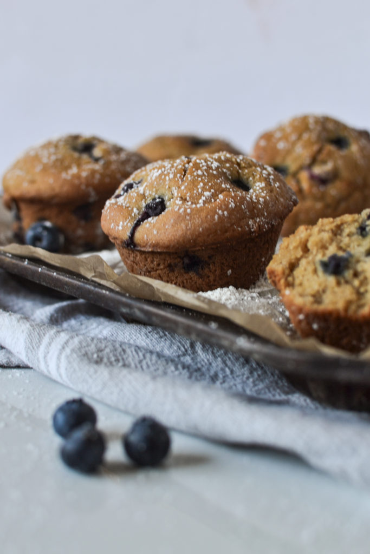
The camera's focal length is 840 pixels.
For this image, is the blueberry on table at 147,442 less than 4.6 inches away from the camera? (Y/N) N
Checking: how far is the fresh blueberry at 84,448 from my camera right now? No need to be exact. 10 inches
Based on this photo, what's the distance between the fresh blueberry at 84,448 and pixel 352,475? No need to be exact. 3 inches
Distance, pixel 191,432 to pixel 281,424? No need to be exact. 1 inch
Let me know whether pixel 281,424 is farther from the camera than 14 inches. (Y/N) N
